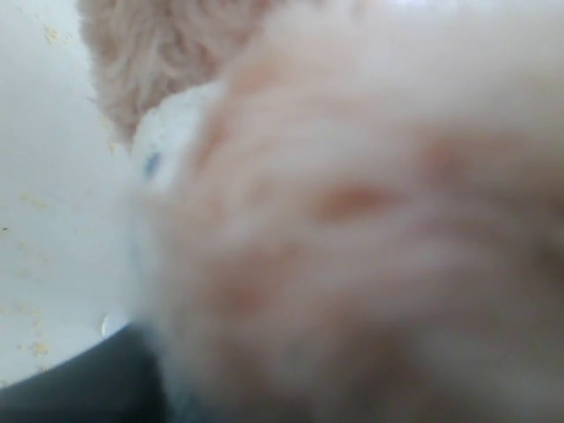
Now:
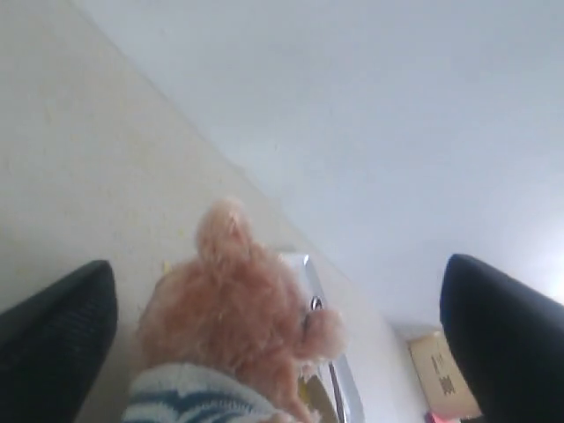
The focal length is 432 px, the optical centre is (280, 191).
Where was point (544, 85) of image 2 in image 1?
out of view
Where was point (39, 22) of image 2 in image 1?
out of view
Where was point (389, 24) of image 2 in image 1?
out of view
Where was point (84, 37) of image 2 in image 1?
out of view
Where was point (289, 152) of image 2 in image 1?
out of view
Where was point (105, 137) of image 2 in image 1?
out of view
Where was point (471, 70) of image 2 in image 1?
out of view
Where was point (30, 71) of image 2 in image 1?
out of view
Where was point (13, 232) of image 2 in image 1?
out of view
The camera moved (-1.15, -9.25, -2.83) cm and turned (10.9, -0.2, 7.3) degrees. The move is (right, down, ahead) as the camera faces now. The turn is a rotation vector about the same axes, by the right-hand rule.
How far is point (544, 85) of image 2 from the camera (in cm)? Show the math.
In image 1: out of view, so can't triangulate
Depth ≈ 52.7 cm
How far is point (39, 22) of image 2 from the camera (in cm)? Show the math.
In image 1: out of view, so can't triangulate
Depth ≈ 34.7 cm
